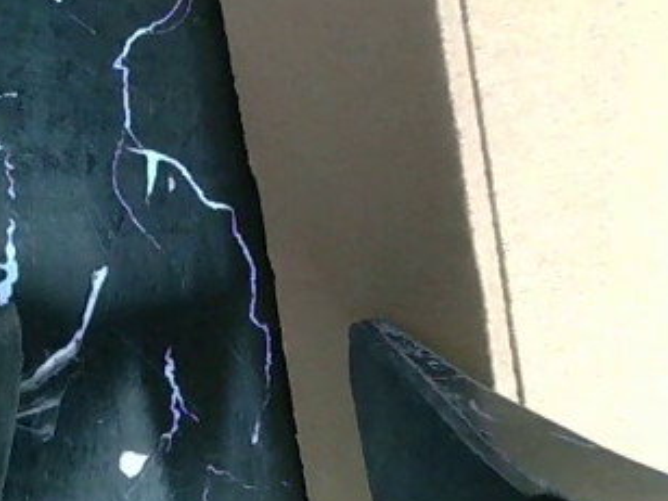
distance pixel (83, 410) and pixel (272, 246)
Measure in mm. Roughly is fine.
50 mm

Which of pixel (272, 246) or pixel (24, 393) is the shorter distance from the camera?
pixel (24, 393)

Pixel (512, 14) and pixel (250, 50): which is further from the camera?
pixel (250, 50)

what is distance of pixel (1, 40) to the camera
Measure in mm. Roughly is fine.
146 mm

